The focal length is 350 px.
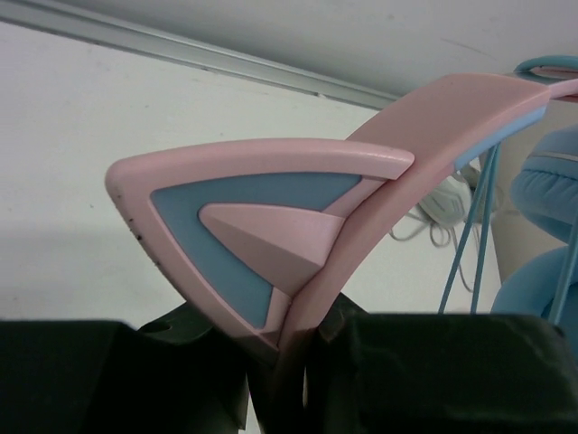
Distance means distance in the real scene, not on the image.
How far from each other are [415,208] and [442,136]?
684 mm

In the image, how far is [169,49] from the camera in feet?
1.67

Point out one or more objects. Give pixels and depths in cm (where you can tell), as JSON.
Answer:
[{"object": "cat ear", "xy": [253, 236], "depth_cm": 6.7}, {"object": "pink headband", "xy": [433, 136], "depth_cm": 7.1}, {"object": "blue ear cups", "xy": [542, 190]}]

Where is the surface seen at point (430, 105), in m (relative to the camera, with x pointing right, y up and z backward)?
(0.033, 0.025, -0.080)

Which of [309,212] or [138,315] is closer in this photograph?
[309,212]

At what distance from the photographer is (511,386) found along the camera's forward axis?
0.096 ft

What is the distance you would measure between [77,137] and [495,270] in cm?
89.6

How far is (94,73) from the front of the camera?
1.440ft

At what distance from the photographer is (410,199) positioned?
6.8 cm

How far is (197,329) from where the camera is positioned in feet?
0.23

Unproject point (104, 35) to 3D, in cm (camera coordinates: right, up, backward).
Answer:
(-24.2, 23.9, -46.2)

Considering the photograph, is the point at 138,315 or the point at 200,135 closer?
the point at 138,315

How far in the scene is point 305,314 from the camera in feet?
0.24

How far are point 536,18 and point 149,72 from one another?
64.5 cm

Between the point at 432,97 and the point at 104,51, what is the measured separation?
0.49m

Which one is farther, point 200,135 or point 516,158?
point 516,158

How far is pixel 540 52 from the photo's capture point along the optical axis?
2.258 ft

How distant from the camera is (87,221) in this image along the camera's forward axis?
0.41 metres
